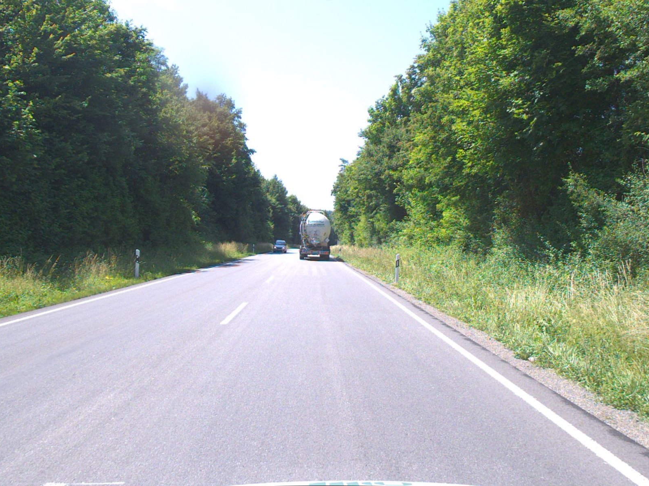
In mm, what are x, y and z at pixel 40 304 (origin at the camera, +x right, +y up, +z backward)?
(-6239, -1293, -14411)

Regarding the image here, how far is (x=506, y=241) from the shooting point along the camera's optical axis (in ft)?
79.6

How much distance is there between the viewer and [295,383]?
23.2 feet

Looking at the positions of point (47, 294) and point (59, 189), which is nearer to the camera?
point (47, 294)

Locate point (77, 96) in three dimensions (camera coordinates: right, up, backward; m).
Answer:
(-12.20, 6.89, -32.30)

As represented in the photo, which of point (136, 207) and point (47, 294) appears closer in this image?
point (47, 294)

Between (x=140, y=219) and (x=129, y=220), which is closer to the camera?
(x=129, y=220)

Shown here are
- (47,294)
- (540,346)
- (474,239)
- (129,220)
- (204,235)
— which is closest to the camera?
(540,346)

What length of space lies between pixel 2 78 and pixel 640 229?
2192cm

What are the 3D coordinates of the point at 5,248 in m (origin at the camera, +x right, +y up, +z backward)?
(-11.04, -0.17, -22.73)

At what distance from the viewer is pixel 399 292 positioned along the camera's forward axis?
20.0 metres

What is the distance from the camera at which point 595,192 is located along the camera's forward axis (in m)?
14.4

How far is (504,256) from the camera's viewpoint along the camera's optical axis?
72.1 feet

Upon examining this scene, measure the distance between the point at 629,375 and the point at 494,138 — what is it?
13.6 metres

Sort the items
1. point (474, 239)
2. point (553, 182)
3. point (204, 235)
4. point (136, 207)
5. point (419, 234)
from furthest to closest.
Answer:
point (204, 235), point (419, 234), point (136, 207), point (474, 239), point (553, 182)

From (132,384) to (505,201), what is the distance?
66.0ft

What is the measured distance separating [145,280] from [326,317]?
1259 cm

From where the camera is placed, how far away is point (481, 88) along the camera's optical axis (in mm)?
19723

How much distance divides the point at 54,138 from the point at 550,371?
987 inches

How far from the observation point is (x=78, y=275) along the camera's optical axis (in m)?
24.4

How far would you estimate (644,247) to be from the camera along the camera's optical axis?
13.8 m

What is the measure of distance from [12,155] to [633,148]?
65.6ft

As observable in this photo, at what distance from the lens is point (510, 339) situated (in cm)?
1066
